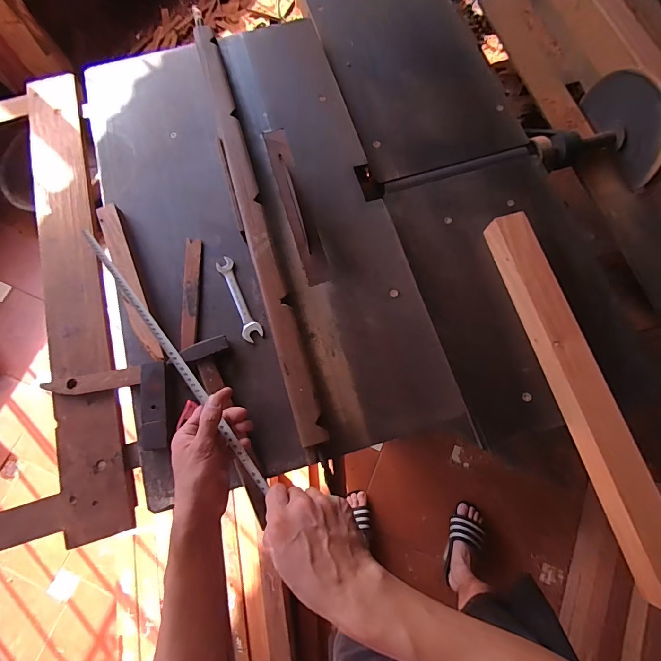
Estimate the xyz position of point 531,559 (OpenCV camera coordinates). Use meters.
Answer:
(0.655, 0.745, 1.202)

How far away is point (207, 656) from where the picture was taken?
348mm

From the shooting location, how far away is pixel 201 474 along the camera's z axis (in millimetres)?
392

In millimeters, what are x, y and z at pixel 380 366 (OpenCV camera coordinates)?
(80, 58, 596)

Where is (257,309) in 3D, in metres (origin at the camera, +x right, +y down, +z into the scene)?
(-0.123, -0.035, 0.619)

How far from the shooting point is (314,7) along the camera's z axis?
85.7 centimetres

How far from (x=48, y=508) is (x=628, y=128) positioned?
122.3cm

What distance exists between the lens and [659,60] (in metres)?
0.766

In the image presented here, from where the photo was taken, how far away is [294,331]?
563mm

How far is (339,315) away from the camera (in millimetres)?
617

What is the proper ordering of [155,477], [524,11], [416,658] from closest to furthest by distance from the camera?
[416,658] < [155,477] < [524,11]

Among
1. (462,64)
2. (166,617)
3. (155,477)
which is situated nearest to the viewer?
(166,617)

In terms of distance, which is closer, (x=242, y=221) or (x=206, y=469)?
(x=206, y=469)

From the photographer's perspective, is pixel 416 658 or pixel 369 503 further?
pixel 369 503

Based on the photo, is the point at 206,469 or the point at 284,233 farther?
the point at 284,233

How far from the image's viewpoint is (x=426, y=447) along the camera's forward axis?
129.8cm

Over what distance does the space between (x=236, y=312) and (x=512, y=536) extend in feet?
3.961

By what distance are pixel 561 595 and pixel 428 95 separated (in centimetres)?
148.0

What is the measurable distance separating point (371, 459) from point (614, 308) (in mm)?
870

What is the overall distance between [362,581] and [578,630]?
1.253 meters

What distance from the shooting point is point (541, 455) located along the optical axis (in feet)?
4.031

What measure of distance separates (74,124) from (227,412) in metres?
0.689

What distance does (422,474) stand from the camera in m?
1.285
